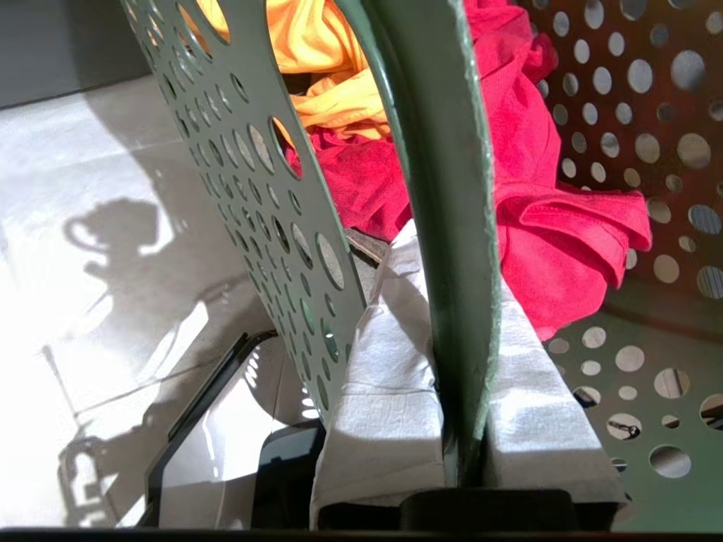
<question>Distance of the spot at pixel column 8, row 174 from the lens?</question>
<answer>23.3 inches</answer>
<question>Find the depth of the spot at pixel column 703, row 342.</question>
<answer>9.3 inches</answer>
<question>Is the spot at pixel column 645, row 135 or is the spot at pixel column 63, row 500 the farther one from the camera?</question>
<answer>the spot at pixel column 63, row 500</answer>
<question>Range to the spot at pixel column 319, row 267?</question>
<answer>6.1 inches</answer>
